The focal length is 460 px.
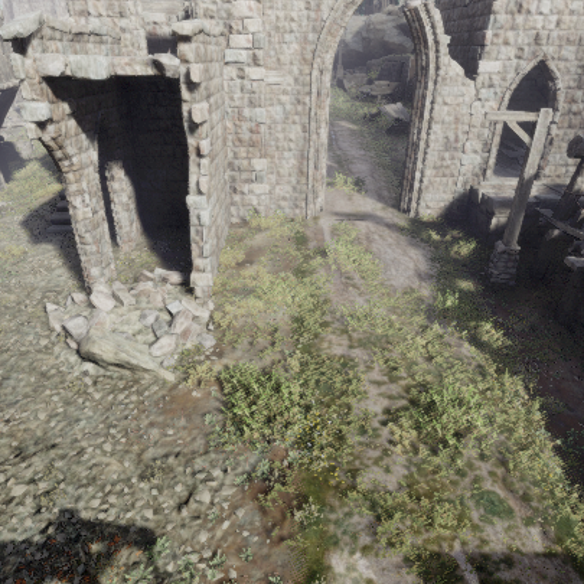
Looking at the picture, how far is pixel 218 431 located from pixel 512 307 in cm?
878

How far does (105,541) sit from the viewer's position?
7099 mm

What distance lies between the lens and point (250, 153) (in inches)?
641

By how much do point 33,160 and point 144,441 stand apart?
84.7 feet

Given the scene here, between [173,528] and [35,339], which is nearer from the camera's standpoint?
[173,528]

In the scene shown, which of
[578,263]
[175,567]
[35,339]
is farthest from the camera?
[35,339]

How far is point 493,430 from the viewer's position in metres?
8.88

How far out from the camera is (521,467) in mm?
8338

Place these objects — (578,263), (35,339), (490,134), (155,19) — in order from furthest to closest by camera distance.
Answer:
(155,19) > (490,134) > (35,339) > (578,263)

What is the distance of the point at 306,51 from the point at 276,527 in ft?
46.2

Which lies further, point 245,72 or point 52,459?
point 245,72

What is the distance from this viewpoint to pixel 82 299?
12456mm

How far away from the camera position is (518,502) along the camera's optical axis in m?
7.74

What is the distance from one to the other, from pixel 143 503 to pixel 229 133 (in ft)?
40.2

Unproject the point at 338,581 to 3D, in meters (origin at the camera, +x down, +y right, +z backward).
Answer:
(4.26, 0.67, -6.61)

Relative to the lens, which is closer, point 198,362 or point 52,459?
point 52,459

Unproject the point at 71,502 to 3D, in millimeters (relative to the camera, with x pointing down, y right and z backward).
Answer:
(3620, -3789, -7665)

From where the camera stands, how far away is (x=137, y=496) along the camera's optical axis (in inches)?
306

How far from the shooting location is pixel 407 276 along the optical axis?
45.9ft

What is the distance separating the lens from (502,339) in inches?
447

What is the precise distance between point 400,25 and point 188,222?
3691cm

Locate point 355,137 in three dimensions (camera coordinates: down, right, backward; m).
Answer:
(-8.68, 3.55, -26.63)

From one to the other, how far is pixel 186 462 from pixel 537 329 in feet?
30.5
